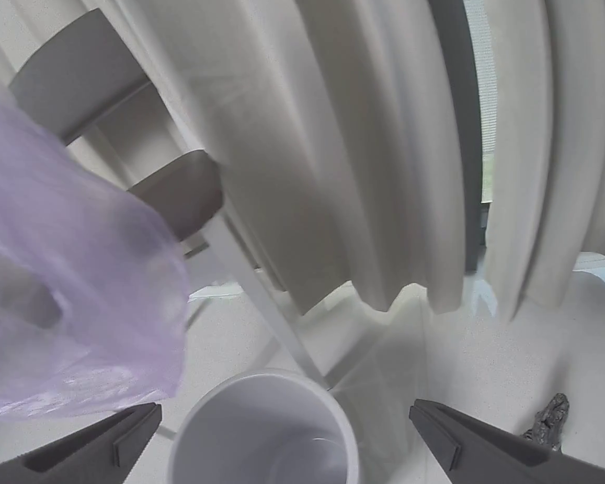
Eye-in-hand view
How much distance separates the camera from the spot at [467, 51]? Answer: 326 mm
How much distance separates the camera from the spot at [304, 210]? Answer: 521 mm
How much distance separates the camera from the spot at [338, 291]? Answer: 690 mm
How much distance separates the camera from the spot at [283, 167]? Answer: 469 mm
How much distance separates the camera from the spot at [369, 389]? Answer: 466 mm
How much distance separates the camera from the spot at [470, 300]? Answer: 535 mm
